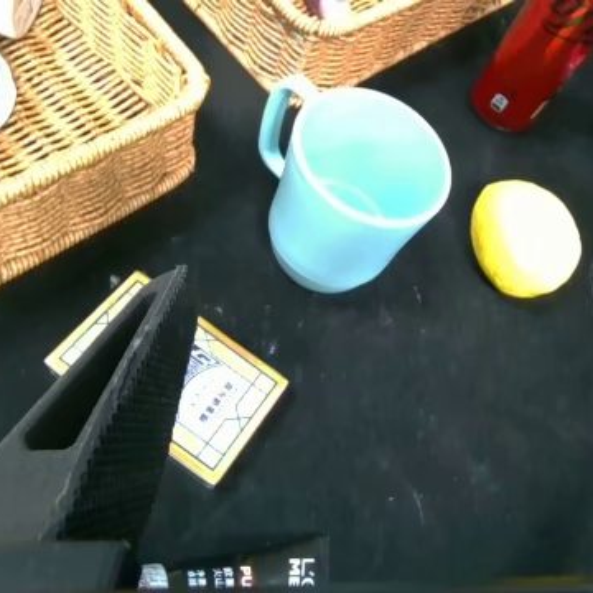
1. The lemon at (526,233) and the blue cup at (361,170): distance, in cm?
11.1cm.
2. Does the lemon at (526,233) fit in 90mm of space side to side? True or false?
True.
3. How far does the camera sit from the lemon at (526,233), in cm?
32.9cm.
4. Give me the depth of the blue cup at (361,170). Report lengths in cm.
30.4cm.
